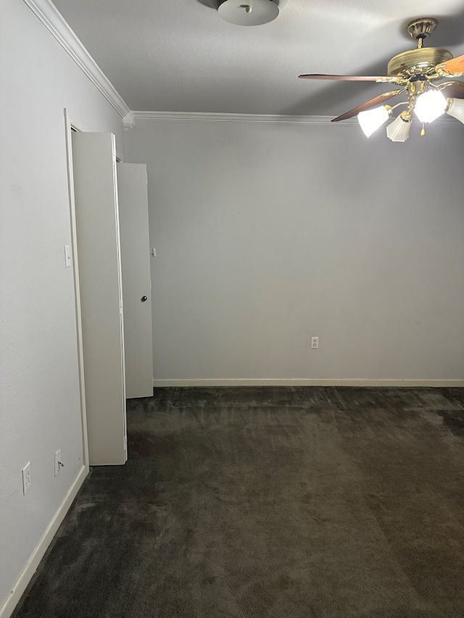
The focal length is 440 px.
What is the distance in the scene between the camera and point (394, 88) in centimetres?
321

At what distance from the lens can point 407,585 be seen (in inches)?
75.5

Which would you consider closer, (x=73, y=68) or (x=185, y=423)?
(x=73, y=68)

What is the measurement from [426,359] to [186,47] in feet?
11.3

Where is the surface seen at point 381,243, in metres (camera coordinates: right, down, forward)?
(1.40, -0.61, 4.18)

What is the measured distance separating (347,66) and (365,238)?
1709 millimetres

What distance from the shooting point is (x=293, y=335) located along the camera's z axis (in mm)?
4289

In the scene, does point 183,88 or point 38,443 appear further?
point 183,88

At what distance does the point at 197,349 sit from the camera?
4.27 metres

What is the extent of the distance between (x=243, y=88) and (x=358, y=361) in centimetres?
266

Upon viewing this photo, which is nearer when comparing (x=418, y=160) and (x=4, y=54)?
(x=4, y=54)

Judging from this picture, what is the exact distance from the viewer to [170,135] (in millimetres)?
3959

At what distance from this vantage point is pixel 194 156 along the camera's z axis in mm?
3994

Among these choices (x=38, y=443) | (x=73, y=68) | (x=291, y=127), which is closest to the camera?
(x=38, y=443)

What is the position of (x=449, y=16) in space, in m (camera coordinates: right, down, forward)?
(1.04, -1.40, 2.13)

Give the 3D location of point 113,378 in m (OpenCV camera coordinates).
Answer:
(-0.74, 0.43, 2.78)

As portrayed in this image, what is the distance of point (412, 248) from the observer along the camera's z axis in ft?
13.7

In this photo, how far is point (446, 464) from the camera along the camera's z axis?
290 cm

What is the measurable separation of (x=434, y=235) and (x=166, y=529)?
3.45 metres

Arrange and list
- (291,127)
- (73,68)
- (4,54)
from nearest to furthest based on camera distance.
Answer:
(4,54)
(73,68)
(291,127)

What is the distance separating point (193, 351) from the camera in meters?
4.27

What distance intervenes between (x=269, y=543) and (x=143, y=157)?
324 centimetres

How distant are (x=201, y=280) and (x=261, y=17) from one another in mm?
2417
